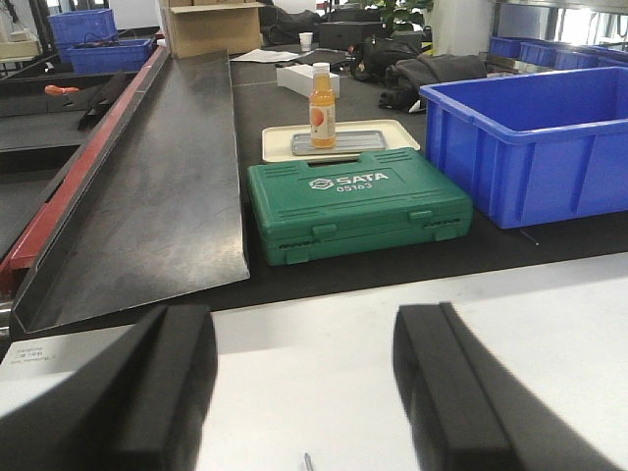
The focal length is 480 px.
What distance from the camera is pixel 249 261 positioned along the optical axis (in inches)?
30.25

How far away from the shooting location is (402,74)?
1480 millimetres

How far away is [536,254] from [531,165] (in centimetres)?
14.6

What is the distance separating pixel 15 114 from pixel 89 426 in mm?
2414

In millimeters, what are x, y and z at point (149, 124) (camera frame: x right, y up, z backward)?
(-451, 265, -1425)

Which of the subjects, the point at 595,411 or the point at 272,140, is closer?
the point at 595,411

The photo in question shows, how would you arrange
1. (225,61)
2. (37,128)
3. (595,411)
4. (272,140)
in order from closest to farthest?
(595,411) < (272,140) < (37,128) < (225,61)

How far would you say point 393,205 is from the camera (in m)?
0.75

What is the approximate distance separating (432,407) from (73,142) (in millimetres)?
1577

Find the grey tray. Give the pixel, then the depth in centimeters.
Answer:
(334, 144), 118.6 centimeters

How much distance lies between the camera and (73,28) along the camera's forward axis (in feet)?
10.02

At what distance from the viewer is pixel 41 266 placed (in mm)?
708

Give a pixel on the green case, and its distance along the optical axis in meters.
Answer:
[358,201], 0.772 meters

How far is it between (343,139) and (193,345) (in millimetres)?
1145

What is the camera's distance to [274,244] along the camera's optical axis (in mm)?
726

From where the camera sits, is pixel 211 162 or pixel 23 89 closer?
pixel 211 162

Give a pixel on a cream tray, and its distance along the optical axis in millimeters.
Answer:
(397,137), 1224 millimeters

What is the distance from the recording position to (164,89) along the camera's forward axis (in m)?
1.83

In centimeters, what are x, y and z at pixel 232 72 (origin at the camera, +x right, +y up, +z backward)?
(-31.6, 63.0, -214.6)

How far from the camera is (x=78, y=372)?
9.3 cm

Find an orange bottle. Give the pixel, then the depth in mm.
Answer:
(321, 93), 1135 mm
